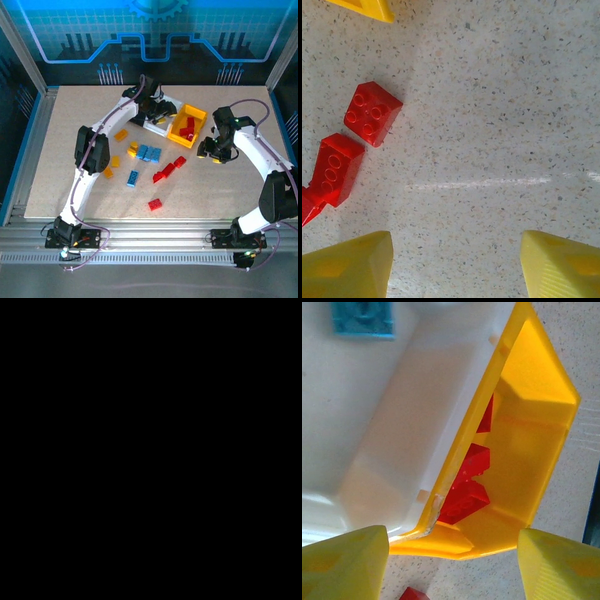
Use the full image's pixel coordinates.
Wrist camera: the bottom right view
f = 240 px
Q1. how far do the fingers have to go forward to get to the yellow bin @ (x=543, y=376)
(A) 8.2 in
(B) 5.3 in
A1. (B)

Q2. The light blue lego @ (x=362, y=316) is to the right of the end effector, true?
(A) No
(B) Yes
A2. (A)

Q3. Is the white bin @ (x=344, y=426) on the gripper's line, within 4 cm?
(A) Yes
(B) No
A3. (B)

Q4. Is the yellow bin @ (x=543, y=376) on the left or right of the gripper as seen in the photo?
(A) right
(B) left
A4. (A)

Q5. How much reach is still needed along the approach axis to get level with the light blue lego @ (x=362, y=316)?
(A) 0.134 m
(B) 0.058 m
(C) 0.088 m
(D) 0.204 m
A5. (C)

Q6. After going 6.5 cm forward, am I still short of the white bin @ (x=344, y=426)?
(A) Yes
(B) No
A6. (A)

